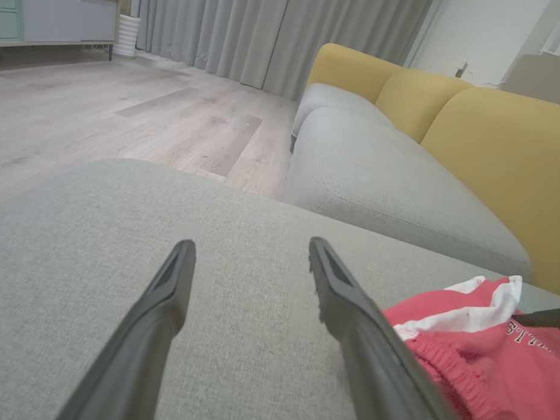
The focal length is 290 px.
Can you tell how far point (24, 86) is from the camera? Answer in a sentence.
Point (24, 86) sits 1.463 metres from the camera.
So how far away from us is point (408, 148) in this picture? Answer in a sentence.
The depth of point (408, 148) is 1.231 metres.
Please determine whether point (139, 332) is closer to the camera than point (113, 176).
yes
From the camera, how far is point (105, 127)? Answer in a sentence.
The distance between the lens and point (105, 127) is 1.358 metres.
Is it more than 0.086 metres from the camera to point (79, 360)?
yes
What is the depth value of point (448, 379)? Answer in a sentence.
Along the camera's viewing axis, point (448, 379) is 0.179 metres out.
